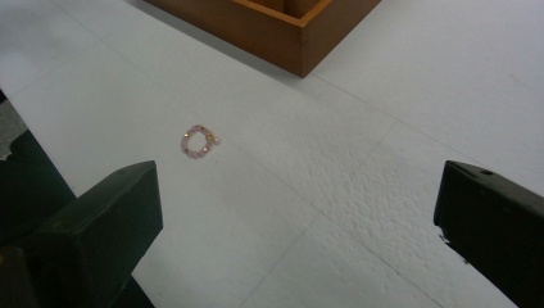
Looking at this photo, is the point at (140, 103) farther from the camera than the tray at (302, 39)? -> Yes
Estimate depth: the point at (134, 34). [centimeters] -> 30.4 cm
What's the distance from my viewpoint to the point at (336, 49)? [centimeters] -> 25.2 cm
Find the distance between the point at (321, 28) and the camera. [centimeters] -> 21.6 cm
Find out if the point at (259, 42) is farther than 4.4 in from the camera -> Yes
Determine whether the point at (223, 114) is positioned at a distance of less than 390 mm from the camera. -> Yes
